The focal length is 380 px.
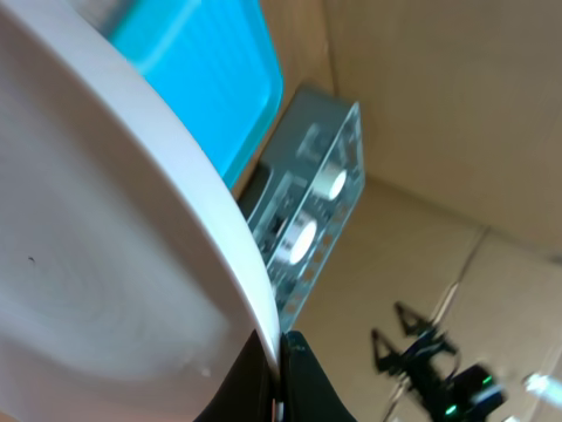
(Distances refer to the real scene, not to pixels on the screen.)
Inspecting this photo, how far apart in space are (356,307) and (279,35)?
0.94 meters

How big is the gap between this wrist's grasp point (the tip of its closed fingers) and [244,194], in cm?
56.4

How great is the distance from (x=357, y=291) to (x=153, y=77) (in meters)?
1.05

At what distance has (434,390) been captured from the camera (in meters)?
0.65

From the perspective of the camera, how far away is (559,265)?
3.827 feet

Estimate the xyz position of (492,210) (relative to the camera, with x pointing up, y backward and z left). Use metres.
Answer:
(0.002, -1.013, -0.562)

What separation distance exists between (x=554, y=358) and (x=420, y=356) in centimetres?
72.9

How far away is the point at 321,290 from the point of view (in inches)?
50.36

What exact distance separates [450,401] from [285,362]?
27.39 inches

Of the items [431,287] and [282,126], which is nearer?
[282,126]

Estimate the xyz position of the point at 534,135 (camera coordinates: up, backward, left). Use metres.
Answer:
(0.127, -0.636, -0.425)

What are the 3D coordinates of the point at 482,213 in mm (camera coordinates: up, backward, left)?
(-8, -1063, -564)

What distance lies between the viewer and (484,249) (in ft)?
4.00

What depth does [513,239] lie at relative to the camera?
3.960ft

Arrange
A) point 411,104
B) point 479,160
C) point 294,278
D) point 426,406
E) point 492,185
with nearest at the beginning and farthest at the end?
point 426,406 < point 411,104 < point 479,160 < point 492,185 < point 294,278

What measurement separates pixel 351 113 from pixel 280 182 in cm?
17.8

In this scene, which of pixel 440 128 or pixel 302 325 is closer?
pixel 440 128

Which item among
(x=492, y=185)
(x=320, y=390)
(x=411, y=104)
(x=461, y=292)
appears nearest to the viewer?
(x=320, y=390)

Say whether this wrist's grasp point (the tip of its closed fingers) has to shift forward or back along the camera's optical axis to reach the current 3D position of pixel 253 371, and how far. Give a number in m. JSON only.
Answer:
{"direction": "back", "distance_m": 0.025}

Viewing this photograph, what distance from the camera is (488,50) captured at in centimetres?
52.2

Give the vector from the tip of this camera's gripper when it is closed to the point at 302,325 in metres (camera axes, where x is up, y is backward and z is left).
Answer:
(-0.345, -1.169, -0.073)

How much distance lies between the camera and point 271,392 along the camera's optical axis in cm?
7.3

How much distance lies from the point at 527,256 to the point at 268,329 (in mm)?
1363

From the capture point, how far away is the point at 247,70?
49.9 centimetres

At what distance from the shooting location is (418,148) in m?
0.91

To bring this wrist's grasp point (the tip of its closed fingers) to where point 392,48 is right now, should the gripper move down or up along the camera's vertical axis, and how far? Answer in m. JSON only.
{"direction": "up", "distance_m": 0.301}

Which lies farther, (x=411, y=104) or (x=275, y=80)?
(x=411, y=104)
